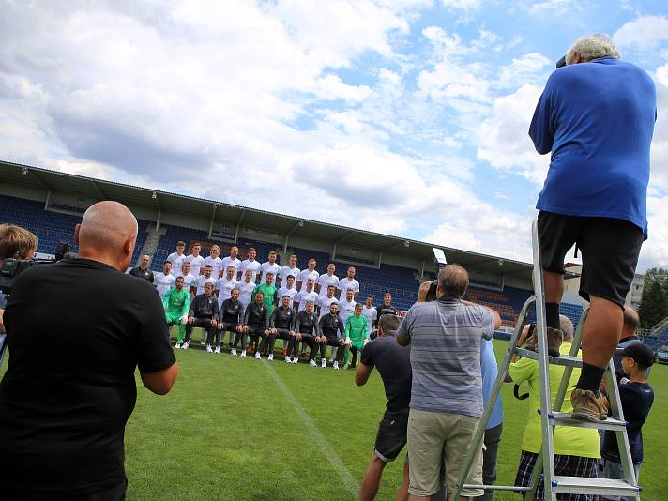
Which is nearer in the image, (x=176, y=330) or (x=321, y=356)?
(x=321, y=356)

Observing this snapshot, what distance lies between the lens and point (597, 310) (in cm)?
209

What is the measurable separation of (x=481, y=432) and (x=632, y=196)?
1329 mm

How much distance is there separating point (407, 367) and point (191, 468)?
208 centimetres

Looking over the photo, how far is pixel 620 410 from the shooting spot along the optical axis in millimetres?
2301

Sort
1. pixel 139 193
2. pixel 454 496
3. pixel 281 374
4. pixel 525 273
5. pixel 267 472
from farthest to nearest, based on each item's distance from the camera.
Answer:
pixel 525 273 → pixel 139 193 → pixel 281 374 → pixel 267 472 → pixel 454 496

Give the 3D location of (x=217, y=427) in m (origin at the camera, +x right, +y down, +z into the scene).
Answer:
(-1.28, 1.95, 5.72)

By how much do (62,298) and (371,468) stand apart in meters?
2.62

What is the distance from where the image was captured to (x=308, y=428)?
626cm

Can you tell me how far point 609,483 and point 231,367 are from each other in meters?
8.49

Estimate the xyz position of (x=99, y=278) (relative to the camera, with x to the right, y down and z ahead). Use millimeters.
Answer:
(-841, 100, 1881)

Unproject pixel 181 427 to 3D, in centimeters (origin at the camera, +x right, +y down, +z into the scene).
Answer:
(-162, 188, 554)

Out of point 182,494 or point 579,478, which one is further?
point 182,494

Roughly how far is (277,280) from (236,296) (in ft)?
28.5

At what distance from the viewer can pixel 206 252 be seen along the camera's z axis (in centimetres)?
3095

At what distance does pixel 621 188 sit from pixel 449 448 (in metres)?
1.90

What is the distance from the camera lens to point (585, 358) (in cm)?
214

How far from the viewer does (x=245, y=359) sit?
11279 mm

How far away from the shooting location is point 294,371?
1054cm

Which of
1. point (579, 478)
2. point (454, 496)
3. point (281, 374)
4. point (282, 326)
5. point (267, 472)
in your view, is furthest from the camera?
point (282, 326)

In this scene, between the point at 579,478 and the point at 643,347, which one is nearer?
the point at 579,478

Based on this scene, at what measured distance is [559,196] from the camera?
2204 mm

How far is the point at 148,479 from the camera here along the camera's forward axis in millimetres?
4036
